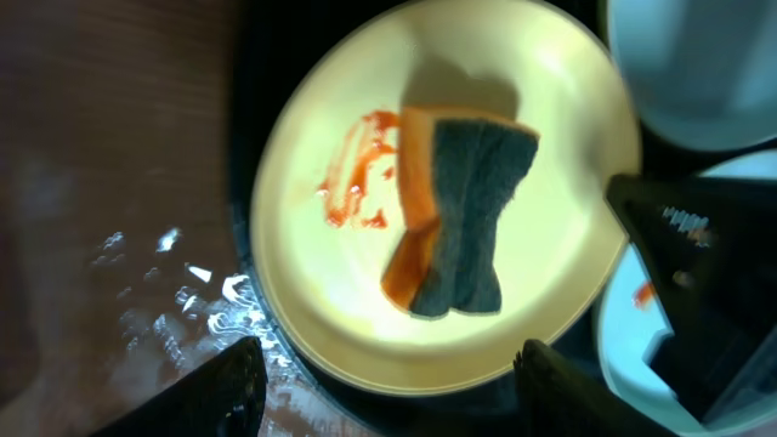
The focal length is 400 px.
The yellow plate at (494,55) vs the sponge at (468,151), closer to tool tip?
Answer:
The sponge.
